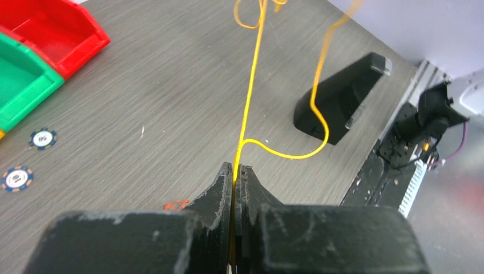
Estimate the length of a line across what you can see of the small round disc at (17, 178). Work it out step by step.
Actual span ≈ 3.9 cm
Edges: (17, 166), (17, 191)
Apparent span = 191 - 166 = 25 px
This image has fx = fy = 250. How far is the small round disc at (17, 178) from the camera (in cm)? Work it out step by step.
Depth = focal length × actual span / apparent span = 250 × 3.9 / 25 = 39.0 cm
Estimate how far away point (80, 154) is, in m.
0.42
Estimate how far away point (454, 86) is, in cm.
45.2
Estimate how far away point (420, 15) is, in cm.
67.5
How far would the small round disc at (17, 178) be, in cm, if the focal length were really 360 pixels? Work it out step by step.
Depth = focal length × actual span / apparent span = 360 × 3.9 / 25 = 56.2 cm
